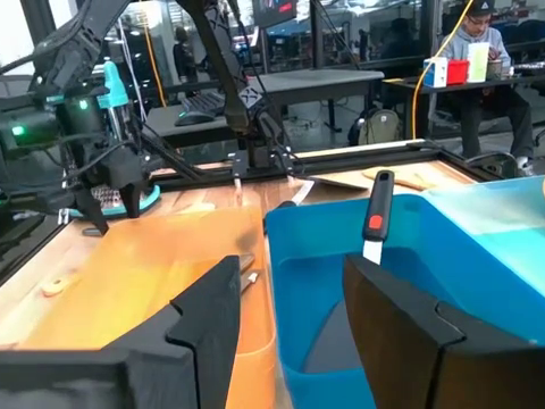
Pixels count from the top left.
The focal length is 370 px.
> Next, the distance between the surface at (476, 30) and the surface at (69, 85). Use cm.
254.0 cm.
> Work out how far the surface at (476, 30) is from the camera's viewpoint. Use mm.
2288 mm.
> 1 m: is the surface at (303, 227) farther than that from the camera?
Nope.
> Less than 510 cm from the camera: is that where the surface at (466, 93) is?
Yep.
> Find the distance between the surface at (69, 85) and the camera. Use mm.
452 mm.
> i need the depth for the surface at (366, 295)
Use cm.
8.9 cm.
